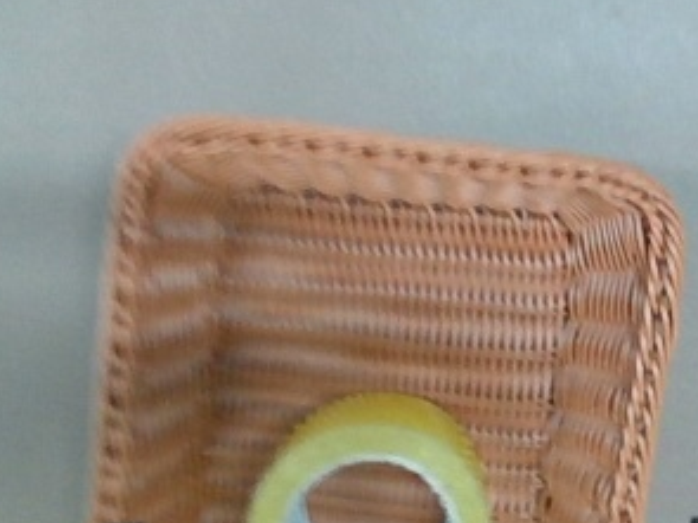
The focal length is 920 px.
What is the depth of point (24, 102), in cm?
43.1
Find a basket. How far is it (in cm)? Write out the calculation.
Location: (299, 268)
Opposite edges: (97, 437), (647, 479)
Size in the image = √((647 − 97)² + (479 − 437)²) = 552 px
Real size ≈ 24.0 cm
Distance = focal length × real size ÷ size in the image = 920 × 24.0 ÷ 552 = 40.0 cm
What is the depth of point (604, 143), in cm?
44.5
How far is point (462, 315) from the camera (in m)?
0.450
